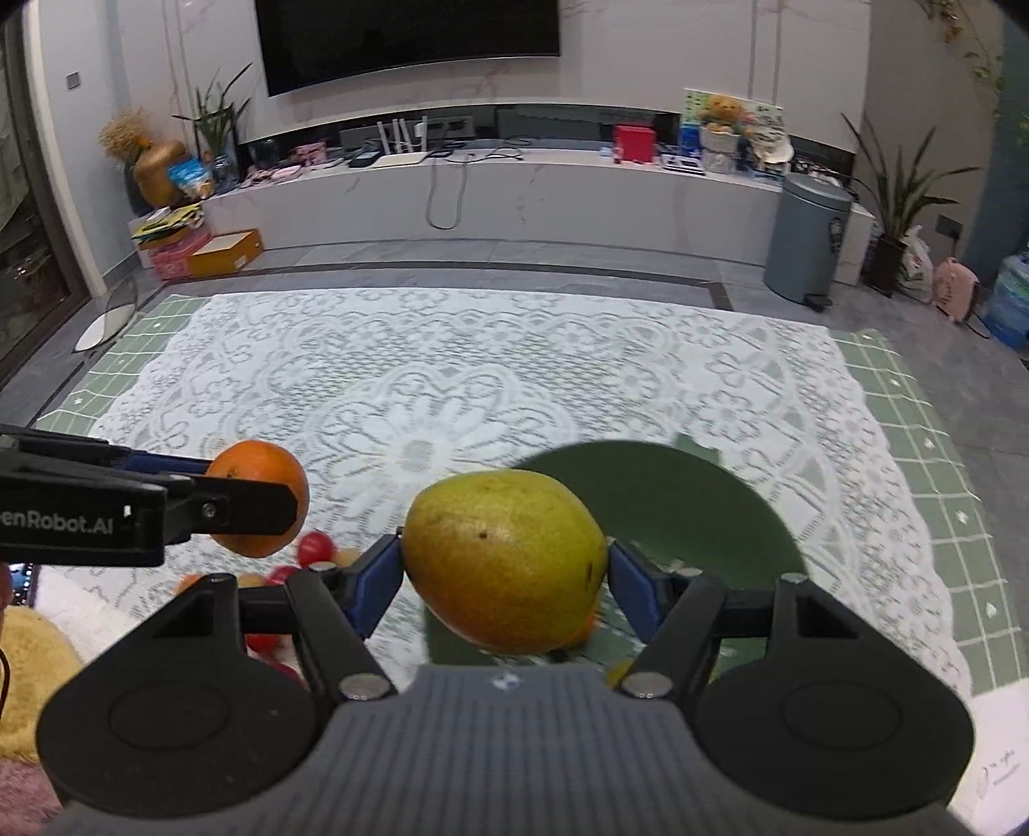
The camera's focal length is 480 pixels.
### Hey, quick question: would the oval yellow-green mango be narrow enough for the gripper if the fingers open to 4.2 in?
yes

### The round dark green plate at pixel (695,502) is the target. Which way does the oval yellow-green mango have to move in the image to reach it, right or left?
right

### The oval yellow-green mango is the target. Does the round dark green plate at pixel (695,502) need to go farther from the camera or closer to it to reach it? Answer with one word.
closer

